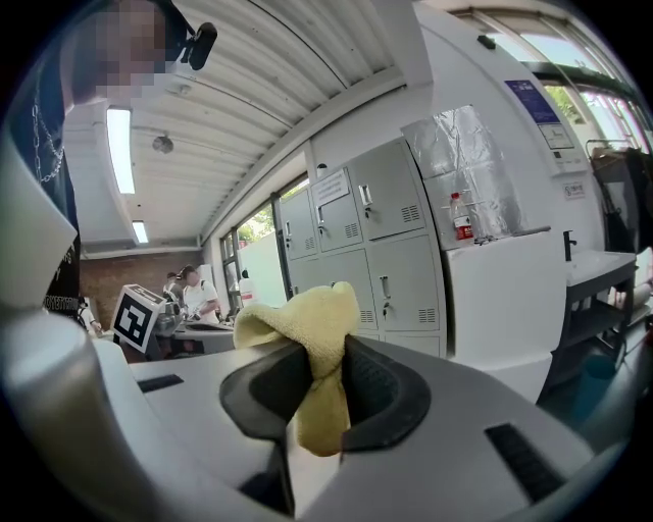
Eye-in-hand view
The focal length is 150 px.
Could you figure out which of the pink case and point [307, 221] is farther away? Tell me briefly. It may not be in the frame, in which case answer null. null
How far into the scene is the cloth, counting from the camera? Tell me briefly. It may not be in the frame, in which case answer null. It's roughly 3.5 inches from the lens.
